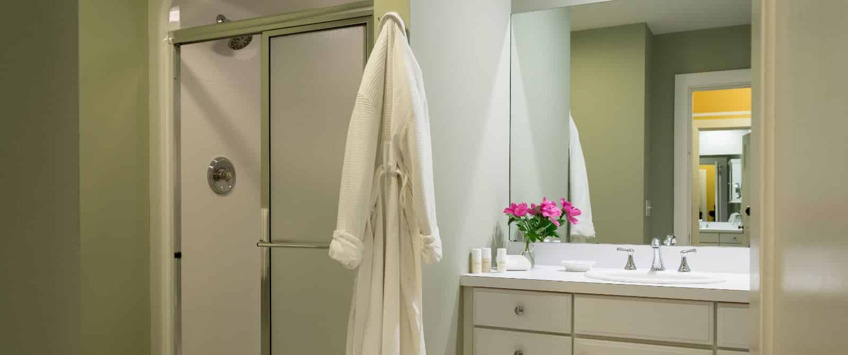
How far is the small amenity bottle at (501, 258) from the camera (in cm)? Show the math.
Opposite edges: (501, 248), (501, 272)
Actual span ≈ 10.2 cm
Apparent span = 272 − 248 = 24 px
Focal length ≈ 580 px
Distance from the camera = focal length × actual span / apparent span = 580 × 10.2 / 24 = 246.5 cm
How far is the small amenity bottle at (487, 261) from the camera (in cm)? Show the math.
Opposite edges: (486, 247), (486, 272)
Actual span ≈ 10.4 cm
Apparent span = 272 − 247 = 25 px
Distance from the camera = focal length × actual span / apparent span = 580 × 10.4 / 25 = 241.3 cm
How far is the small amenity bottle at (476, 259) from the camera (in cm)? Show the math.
Opposite edges: (476, 248), (475, 274)
Actual span ≈ 10.6 cm
Apparent span = √((476 − 475)² + (274 − 248)²) = 26 px
Distance from the camera = focal length × actual span / apparent span = 580 × 10.6 / 26 = 236.5 cm
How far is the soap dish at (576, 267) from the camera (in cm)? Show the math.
Opposite edges: (560, 263), (595, 263)
Actual span ≈ 14.6 cm
Apparent span = 595 − 560 = 35 px
Distance from the camera = focal length × actual span / apparent span = 580 × 14.6 / 35 = 241.9 cm
